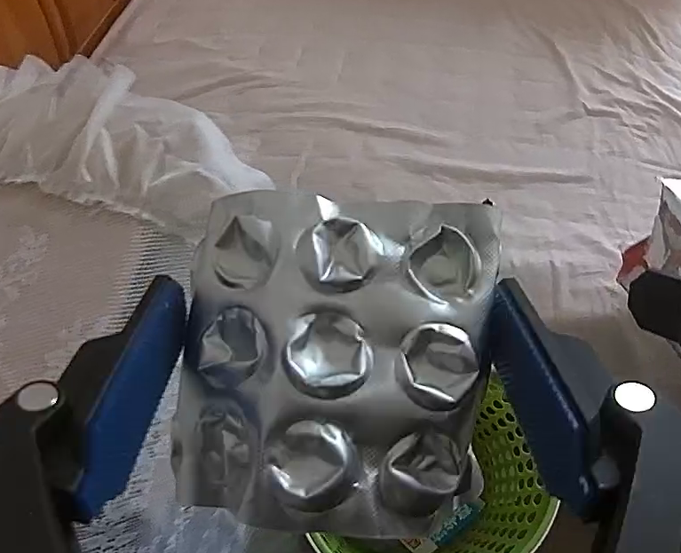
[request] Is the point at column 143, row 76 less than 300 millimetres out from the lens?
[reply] no
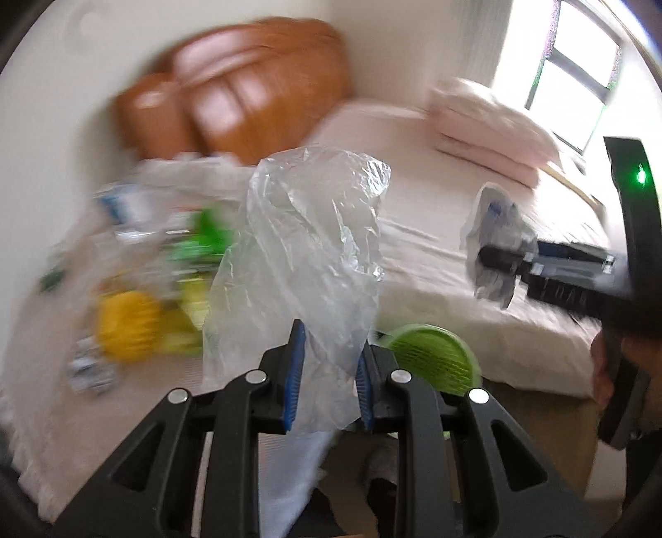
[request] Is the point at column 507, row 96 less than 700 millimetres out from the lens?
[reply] no
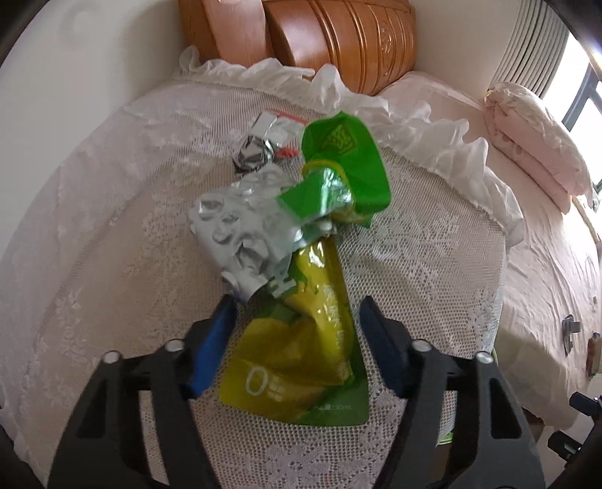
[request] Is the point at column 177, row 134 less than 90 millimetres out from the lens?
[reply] no
